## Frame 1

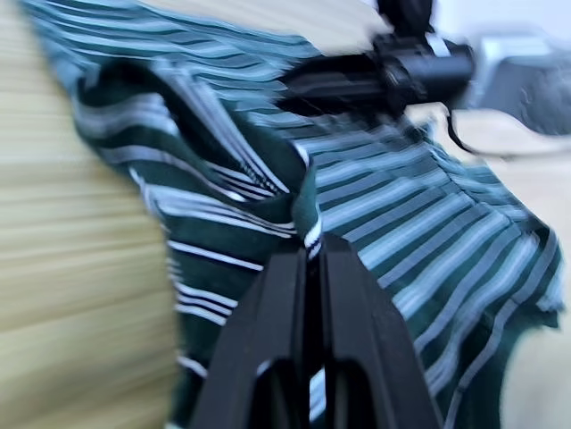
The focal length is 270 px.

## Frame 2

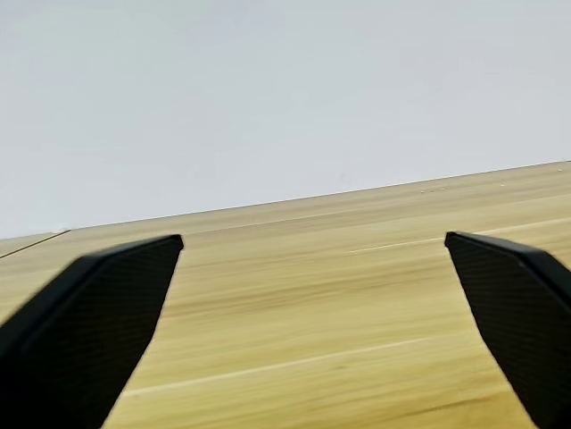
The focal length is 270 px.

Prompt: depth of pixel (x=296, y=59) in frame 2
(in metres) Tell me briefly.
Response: Pixel (x=296, y=59) in frame 2 is at a depth of 0.541 m.

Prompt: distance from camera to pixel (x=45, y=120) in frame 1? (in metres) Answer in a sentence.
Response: Pixel (x=45, y=120) in frame 1 lies at roughly 0.168 m from the camera.

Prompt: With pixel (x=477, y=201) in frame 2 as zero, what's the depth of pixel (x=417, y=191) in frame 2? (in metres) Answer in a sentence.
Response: Seen from the camera, pixel (x=417, y=191) in frame 2 lies further off than pixel (x=477, y=201) in frame 2 by about 0.106 m.

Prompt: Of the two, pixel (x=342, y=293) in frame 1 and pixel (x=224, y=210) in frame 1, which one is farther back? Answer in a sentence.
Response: Between pixel (x=342, y=293) in frame 1 and pixel (x=224, y=210) in frame 1, the more distant from the lens is pixel (x=224, y=210) in frame 1.

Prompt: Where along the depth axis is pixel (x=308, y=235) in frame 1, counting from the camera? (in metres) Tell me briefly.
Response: Pixel (x=308, y=235) in frame 1 sits 0.086 m from the camera.

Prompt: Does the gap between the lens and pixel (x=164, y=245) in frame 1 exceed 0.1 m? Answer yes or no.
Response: yes

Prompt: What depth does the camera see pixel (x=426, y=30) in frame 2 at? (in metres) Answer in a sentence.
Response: Relative to the camera, pixel (x=426, y=30) in frame 2 sits at a depth of 0.547 m.

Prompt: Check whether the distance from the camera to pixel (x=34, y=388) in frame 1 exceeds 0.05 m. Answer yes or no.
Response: yes

